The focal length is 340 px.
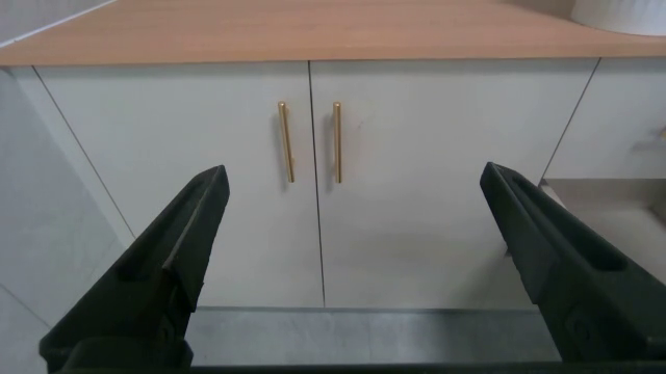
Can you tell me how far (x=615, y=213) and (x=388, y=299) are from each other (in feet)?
1.893

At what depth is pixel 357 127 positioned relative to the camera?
558 mm

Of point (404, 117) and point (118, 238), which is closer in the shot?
point (404, 117)

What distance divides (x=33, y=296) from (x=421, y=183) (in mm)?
679

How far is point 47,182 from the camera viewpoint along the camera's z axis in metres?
0.558

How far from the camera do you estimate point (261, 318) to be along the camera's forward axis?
1.040 metres

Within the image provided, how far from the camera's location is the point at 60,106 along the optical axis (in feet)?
1.732

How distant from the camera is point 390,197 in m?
0.668

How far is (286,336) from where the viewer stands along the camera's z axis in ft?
3.300

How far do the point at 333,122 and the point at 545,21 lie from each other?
1.262ft

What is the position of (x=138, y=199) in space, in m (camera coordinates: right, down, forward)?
(-0.378, 0.016, 0.665)

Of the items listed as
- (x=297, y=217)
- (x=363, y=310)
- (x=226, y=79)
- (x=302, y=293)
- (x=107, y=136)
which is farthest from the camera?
(x=363, y=310)

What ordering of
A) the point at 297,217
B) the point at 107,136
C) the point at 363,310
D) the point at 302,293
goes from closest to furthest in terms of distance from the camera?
the point at 107,136
the point at 297,217
the point at 302,293
the point at 363,310

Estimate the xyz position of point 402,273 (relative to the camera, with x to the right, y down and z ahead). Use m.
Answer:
(0.170, 0.202, 0.840)

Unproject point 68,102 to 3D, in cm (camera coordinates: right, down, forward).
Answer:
(-40.8, -13.8, 52.4)

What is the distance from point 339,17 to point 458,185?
0.369 meters

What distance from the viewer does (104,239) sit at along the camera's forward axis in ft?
2.291

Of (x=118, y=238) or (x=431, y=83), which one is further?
(x=118, y=238)

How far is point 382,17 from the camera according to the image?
1.909 ft

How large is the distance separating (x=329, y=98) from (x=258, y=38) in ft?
0.431

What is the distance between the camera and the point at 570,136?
1.876 ft

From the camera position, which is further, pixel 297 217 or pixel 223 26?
pixel 297 217

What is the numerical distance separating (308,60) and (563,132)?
43.5 cm
